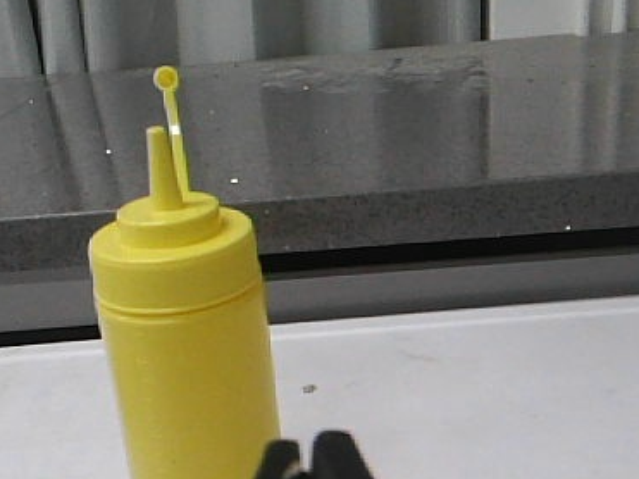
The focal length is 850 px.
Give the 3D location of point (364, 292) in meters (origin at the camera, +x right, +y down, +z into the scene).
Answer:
(0.032, 0.038, 0.613)

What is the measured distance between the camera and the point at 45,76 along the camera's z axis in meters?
1.10

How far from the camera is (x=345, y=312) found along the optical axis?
0.62 m

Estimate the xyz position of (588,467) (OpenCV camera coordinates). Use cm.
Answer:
(13.4, 11.4, 42.4)

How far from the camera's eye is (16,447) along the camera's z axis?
1.575 feet

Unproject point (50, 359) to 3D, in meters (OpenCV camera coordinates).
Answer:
(-0.183, 0.082, 0.575)

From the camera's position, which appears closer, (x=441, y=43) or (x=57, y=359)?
(x=57, y=359)

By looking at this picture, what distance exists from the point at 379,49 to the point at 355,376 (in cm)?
71.4

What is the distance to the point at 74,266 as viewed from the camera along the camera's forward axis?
59.2 centimetres

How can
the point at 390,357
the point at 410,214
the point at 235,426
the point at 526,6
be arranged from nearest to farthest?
the point at 235,426, the point at 390,357, the point at 410,214, the point at 526,6

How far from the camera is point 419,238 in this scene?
589 mm

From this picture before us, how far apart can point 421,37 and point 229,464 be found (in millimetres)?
933

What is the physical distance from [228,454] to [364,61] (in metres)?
0.80

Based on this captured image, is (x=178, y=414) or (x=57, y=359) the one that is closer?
(x=178, y=414)

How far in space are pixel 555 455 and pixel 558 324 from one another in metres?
0.15

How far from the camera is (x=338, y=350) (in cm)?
55.7

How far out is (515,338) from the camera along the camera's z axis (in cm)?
55.6

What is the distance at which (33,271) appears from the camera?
0.60m

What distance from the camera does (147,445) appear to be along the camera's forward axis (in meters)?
0.32

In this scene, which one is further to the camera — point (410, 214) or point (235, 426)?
point (410, 214)

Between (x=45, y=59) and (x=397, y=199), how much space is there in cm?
72.5

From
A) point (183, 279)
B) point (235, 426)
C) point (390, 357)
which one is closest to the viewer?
point (183, 279)

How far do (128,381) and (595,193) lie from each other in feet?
1.25
